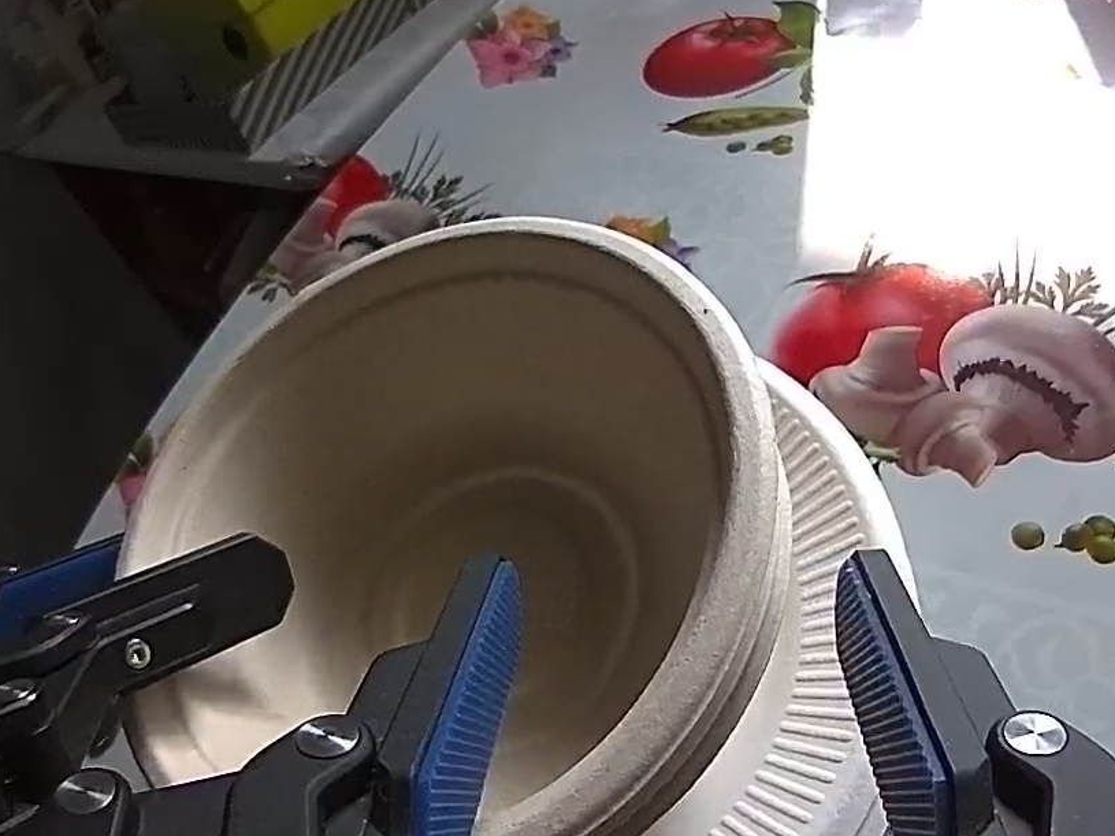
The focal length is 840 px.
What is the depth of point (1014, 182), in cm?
25.3
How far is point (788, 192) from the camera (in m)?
0.279
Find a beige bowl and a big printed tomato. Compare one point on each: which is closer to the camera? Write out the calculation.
Beige bowl: pixel (538, 392), depth ≈ 17.6 cm
Big printed tomato: pixel (843, 305), depth ≈ 23.9 cm
Comparison: 17.6 < 23.9
Closer to the camera: beige bowl
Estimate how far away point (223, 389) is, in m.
0.169
